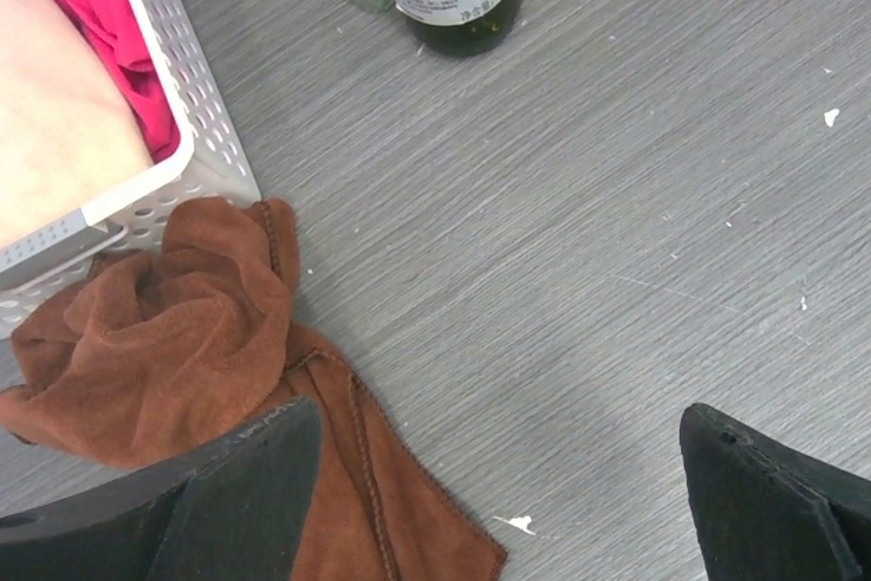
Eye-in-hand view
[request] To bring the bottle near 462,27 to the brown cloth near 164,350, should the robot move it toward the left or the right side of the image?
[reply] left
[request] which way does the bottle near 462,27 move in the image to get to the brown cloth near 164,350, up or down?
[reply] down
